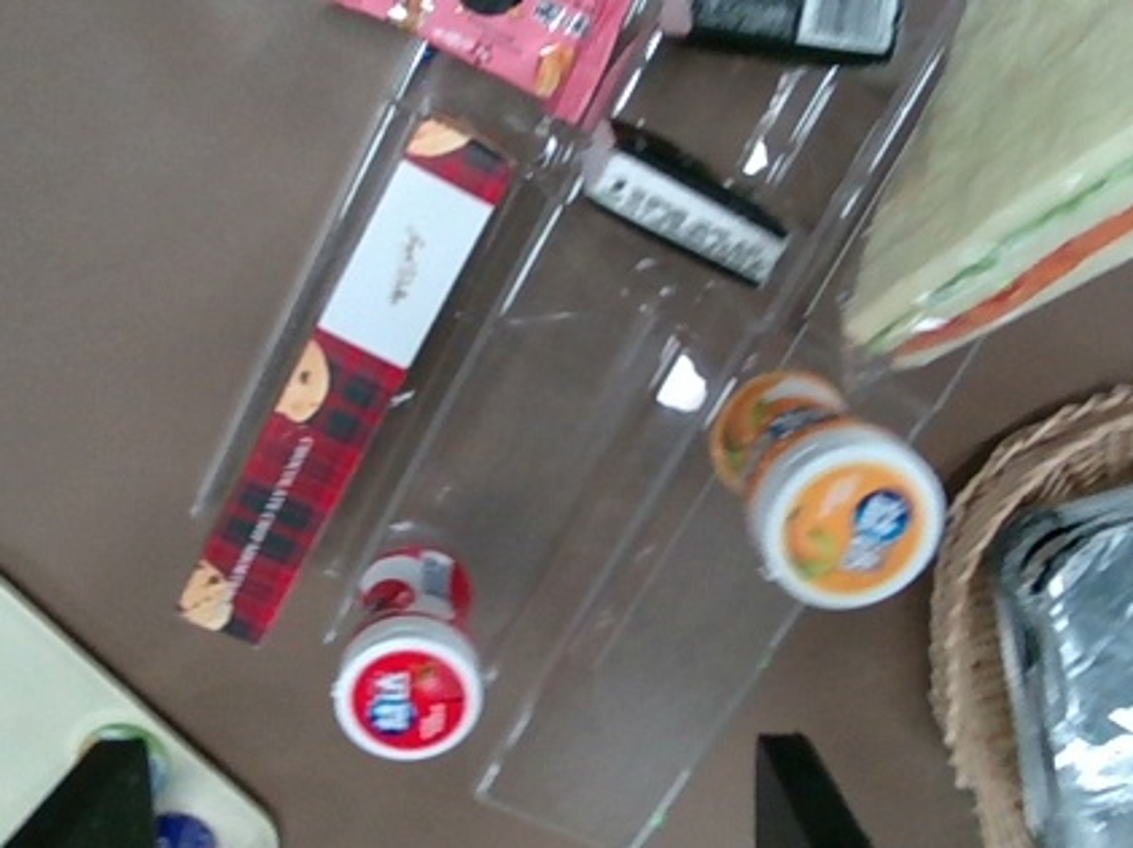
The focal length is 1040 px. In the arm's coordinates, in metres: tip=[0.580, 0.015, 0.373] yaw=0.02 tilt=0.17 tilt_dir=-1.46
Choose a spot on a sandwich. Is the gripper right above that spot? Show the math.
Sandwich: at (1099, 117)
Where the gripper would land: (497, 274)
Gap right in the picture ≈ 0.171 m
Gap up in the picture ≈ 0.081 m
Picture right, in the arm's axes = (cos(yaw), sin(yaw)) = (cos(0.02), sin(0.02)) = (1.000, 0.020)
Picture up, in the arm's axes = (-sin(yaw), cos(yaw)) = (-0.020, 1.000)
Move = gap right * picture right + gap up * picture up = 0.171 * (1.000, 0.020) + 0.081 * (-0.020, 1.000) = (0.169, 0.084) m
Target = tip + move = (0.580, 0.015) + (0.169, 0.084) = (0.749, 0.099) m
Distance to move = sqrt(0.169^2 + 0.084^2) = 0.189 m
Lined up (within 0.02 m)? 0.189 >= 0.02, so no
